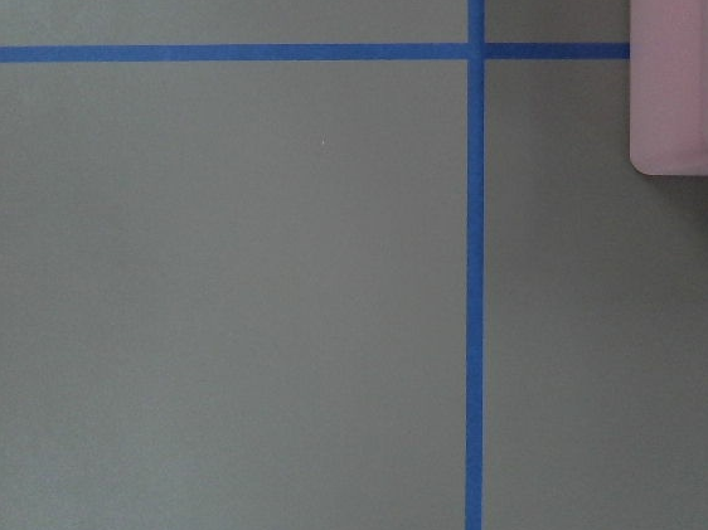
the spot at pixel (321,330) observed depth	35.6 centimeters
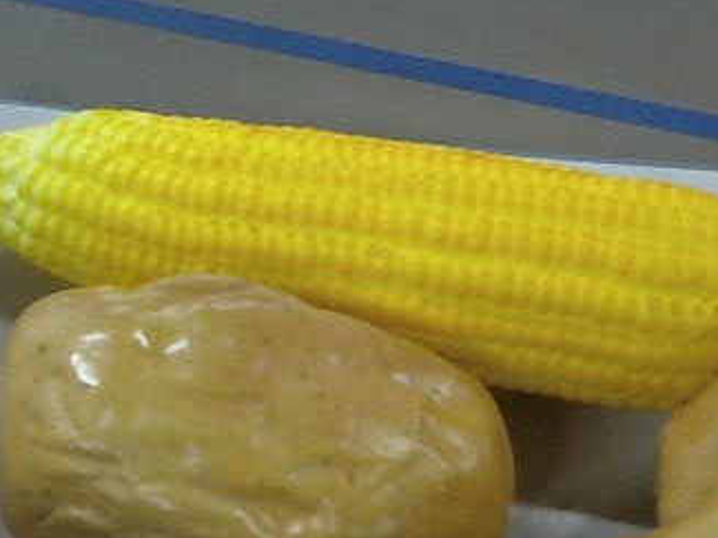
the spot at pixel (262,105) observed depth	28.0 centimeters
